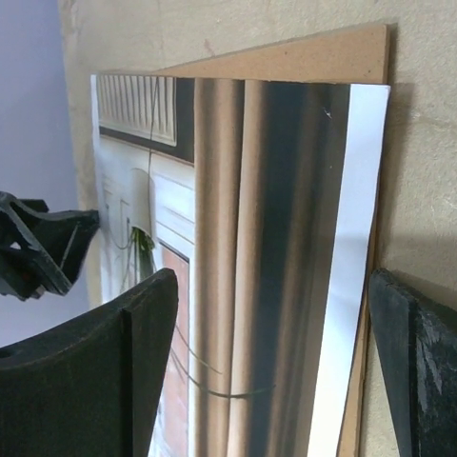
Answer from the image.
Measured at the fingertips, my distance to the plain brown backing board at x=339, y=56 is 8.3 centimeters.
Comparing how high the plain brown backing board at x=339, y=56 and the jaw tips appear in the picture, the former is higher.
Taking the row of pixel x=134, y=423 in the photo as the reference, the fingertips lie above it.
